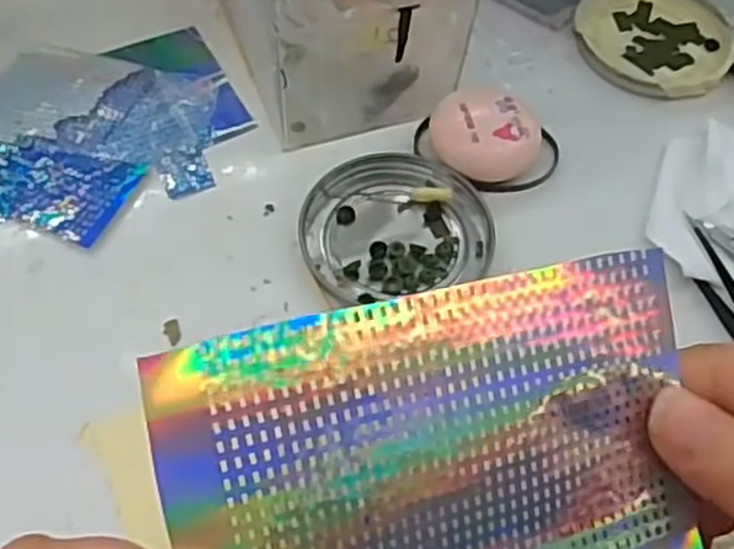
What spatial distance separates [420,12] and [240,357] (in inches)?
9.85

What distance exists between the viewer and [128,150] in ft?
1.22

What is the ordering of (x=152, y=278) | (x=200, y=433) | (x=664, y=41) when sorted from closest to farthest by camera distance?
(x=200, y=433) → (x=152, y=278) → (x=664, y=41)

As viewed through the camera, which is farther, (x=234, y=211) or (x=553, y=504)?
(x=234, y=211)

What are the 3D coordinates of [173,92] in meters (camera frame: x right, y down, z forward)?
(-0.090, -0.085, 0.390)

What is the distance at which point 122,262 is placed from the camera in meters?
0.34

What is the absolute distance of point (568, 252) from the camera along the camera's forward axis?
0.36 meters

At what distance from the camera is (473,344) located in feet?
0.62

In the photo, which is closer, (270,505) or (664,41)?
(270,505)

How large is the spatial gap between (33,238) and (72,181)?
0.03 meters

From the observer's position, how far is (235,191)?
36.6 cm

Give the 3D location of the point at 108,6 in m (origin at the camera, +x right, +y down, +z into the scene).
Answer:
(-0.130, -0.135, 0.421)

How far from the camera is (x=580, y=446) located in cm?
20.1

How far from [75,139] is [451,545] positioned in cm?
26.0

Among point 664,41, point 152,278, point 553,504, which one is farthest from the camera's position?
point 664,41

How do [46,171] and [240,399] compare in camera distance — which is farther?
[46,171]

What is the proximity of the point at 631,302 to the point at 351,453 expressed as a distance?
7.5 cm

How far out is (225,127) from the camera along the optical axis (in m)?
0.38

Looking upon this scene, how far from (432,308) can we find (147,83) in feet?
0.84

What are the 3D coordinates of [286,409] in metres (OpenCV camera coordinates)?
(-0.017, 0.028, 0.178)

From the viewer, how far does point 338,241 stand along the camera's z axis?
13.96 inches

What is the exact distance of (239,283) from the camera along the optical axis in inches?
13.42

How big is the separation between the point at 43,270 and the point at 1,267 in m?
0.02
